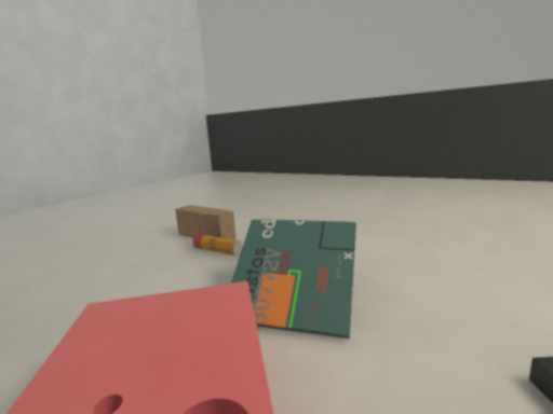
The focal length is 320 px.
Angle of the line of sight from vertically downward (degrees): 76
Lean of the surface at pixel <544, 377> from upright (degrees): 1
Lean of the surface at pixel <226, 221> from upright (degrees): 0
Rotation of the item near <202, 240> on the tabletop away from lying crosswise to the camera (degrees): 31
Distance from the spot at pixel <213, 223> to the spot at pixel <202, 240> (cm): 3.1
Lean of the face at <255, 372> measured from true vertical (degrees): 90
